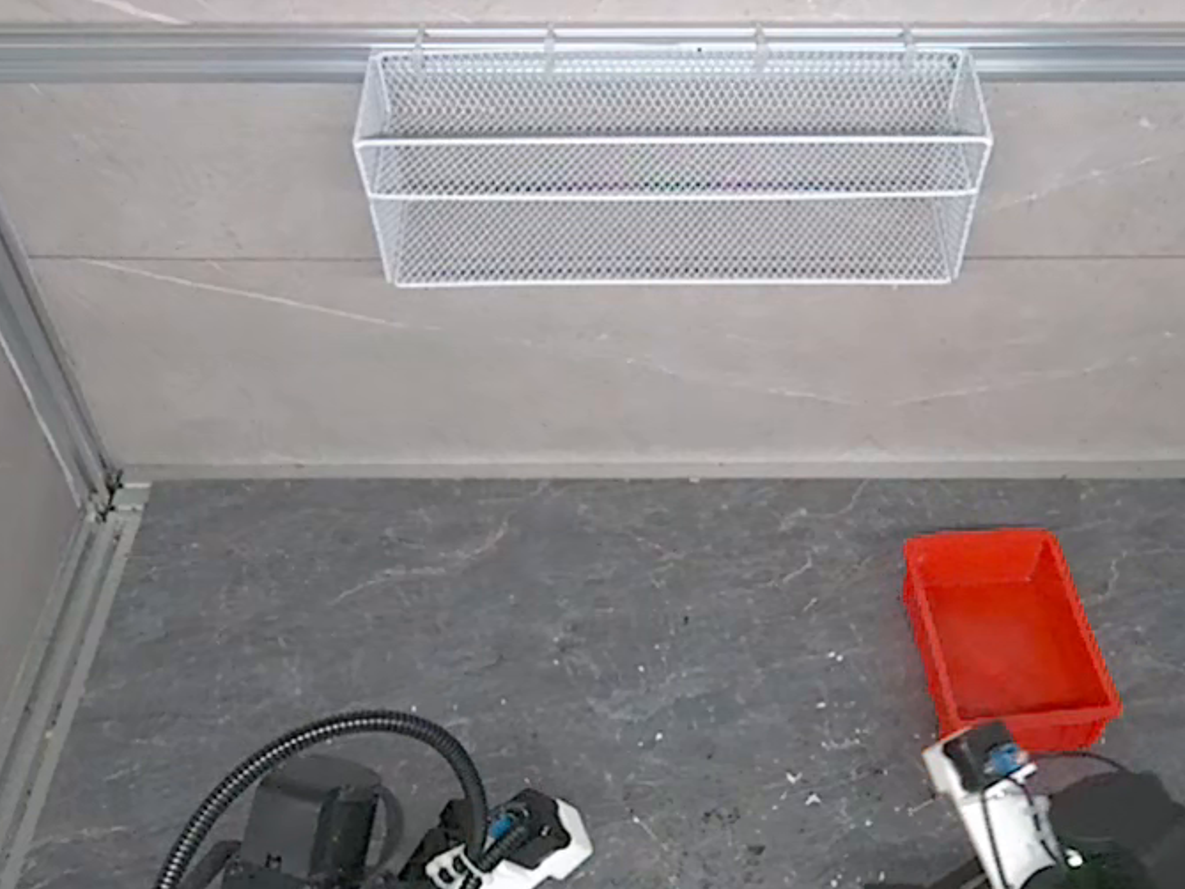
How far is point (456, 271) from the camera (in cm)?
96.8
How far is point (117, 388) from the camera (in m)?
1.19
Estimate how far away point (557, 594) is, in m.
1.15
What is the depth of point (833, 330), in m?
1.15
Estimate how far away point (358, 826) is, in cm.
66.0
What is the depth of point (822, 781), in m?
1.02
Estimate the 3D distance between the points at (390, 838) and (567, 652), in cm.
43.5
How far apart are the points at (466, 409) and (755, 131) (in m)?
0.38
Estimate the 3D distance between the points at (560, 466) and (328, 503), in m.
0.22
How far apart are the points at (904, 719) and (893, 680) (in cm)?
3.7
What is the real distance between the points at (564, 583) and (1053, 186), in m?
0.53
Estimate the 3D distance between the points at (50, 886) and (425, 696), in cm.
31.4
